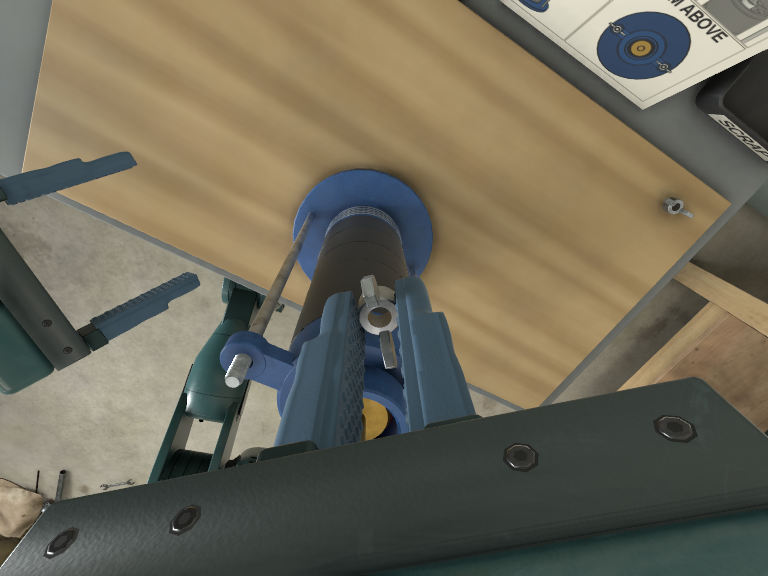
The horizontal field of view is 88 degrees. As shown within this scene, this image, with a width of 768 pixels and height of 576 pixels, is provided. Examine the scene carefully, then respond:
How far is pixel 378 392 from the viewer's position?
179 mm

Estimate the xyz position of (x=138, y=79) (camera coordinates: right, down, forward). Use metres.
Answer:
(-0.224, -0.190, 0.364)

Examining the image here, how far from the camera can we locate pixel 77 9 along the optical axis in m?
0.339

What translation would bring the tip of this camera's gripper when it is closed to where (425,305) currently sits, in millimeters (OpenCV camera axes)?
(15, -2, -26)

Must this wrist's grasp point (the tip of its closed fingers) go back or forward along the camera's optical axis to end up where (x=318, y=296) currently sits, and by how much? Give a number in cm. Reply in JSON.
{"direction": "forward", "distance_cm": 9.0}

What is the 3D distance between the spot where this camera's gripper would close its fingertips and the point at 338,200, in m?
0.275

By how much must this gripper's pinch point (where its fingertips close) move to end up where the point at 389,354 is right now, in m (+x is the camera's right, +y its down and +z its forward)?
(0.004, 0.016, -0.010)

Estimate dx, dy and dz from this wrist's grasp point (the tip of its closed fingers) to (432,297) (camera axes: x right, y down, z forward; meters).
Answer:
(0.059, 0.004, 0.320)

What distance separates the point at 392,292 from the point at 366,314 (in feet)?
0.044

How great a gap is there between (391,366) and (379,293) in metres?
0.027

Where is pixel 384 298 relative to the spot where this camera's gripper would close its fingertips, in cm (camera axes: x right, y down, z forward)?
(0.2, -0.4, -1.0)

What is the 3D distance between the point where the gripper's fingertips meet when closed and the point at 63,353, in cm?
22.5

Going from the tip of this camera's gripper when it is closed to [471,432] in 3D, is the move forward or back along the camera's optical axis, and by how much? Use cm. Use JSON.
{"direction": "back", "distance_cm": 9.1}

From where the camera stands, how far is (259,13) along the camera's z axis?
344 mm

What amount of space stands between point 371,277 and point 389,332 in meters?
0.026

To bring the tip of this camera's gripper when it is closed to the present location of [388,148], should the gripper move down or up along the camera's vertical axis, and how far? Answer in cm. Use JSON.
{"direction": "up", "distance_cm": 14.6}

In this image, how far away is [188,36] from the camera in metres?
0.350

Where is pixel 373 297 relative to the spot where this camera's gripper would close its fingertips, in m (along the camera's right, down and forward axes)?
(-0.002, -0.004, -0.022)

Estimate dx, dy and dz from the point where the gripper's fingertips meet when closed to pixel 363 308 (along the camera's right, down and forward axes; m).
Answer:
(-0.006, 0.000, -0.009)

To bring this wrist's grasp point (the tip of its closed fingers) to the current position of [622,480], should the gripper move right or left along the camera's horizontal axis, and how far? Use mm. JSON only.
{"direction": "right", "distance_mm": 31}
